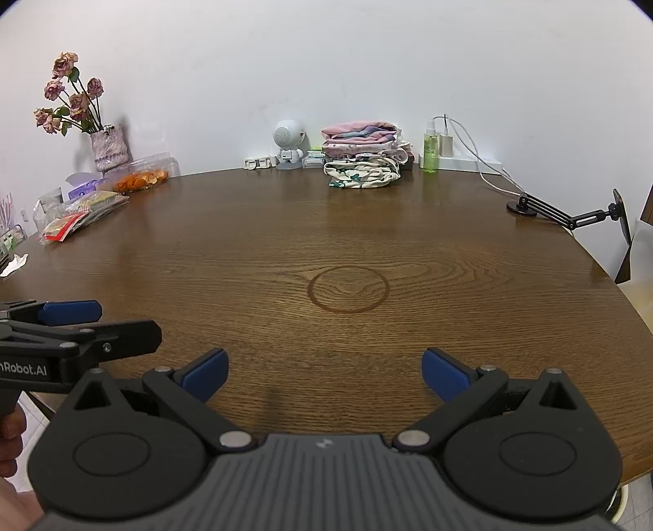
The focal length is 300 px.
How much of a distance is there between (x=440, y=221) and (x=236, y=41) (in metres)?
0.765

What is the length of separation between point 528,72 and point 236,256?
84.1 centimetres

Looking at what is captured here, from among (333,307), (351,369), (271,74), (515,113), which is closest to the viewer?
(351,369)

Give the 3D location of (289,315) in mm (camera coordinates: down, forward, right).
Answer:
(35, 265, -33)

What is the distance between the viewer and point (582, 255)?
0.314 m

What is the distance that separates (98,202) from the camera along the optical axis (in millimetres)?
628

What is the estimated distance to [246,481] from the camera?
0.041 m

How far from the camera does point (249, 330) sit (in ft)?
0.820

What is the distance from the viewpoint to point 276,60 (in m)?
0.671

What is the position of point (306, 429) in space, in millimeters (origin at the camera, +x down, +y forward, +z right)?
(94, 169, -12)

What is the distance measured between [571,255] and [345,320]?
0.332m

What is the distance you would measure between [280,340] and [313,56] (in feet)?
2.474

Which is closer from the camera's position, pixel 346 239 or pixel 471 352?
pixel 471 352

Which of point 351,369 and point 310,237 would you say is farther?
point 310,237

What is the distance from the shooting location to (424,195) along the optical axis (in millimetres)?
518

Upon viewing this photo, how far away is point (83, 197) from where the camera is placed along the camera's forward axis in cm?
62.8

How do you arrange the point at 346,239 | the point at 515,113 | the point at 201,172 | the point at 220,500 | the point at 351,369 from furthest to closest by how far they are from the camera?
the point at 201,172 > the point at 515,113 > the point at 346,239 > the point at 351,369 > the point at 220,500

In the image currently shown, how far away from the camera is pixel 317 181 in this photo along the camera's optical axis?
629 millimetres

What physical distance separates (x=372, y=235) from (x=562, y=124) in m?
0.724

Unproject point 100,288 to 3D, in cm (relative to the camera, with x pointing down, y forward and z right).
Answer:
(1.8, 32.5, -30.4)

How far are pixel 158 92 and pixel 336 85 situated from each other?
23.64 inches

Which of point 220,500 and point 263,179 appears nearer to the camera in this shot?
point 220,500

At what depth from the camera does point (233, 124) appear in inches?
31.16
